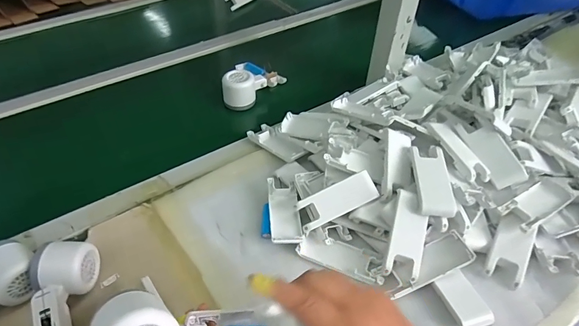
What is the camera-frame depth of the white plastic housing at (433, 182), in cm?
45.7
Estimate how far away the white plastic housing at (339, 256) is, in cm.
45.3
